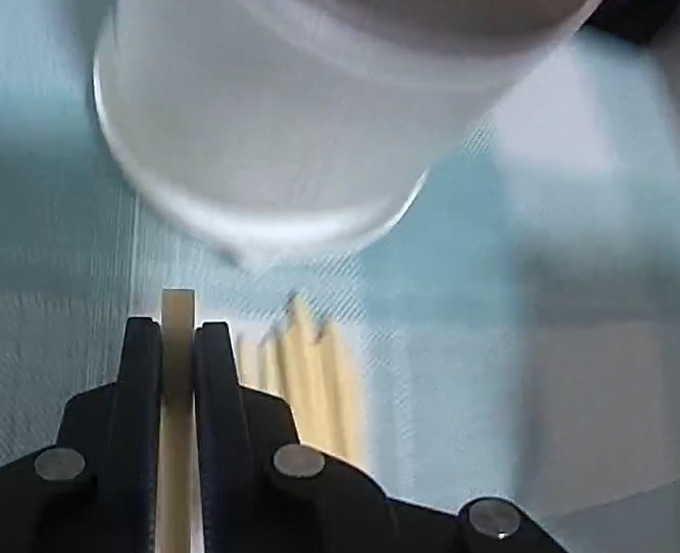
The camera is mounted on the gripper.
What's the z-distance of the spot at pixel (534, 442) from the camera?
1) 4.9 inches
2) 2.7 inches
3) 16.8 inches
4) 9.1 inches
4
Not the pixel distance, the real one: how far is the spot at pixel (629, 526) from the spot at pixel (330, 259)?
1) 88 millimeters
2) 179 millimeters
2
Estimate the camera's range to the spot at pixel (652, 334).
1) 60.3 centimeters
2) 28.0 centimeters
2
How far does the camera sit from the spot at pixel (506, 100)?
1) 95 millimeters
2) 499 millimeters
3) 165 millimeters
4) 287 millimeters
4
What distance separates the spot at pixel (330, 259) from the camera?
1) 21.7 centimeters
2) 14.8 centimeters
1
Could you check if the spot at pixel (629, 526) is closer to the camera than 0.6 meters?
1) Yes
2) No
1
